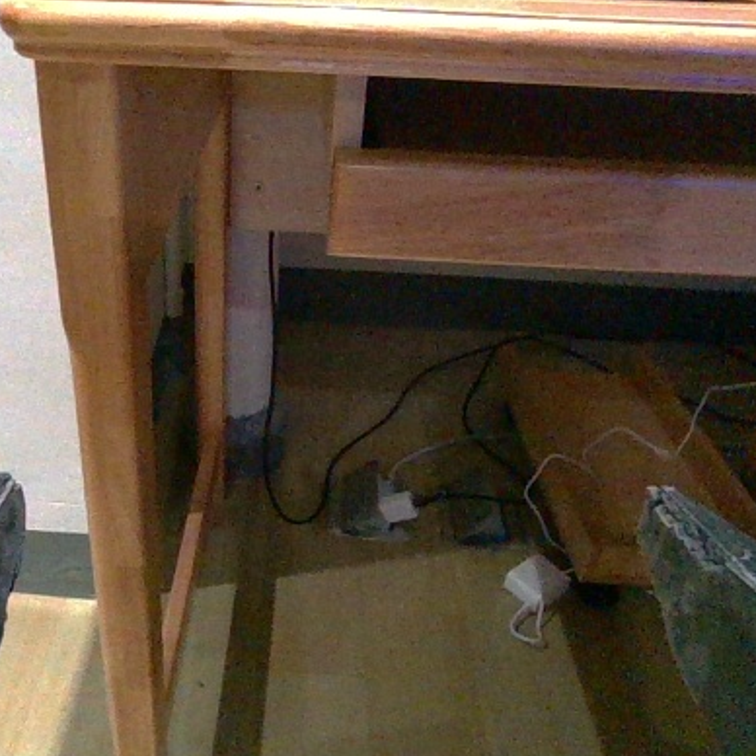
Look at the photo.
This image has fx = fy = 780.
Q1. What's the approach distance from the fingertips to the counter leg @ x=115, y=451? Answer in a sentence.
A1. The fingertips would draw level with the counter leg @ x=115, y=451 after a forward move of 27.1 cm.

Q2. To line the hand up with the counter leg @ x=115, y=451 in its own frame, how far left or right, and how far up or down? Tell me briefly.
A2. It's 9.0 cm to the left and 19.9 cm down.

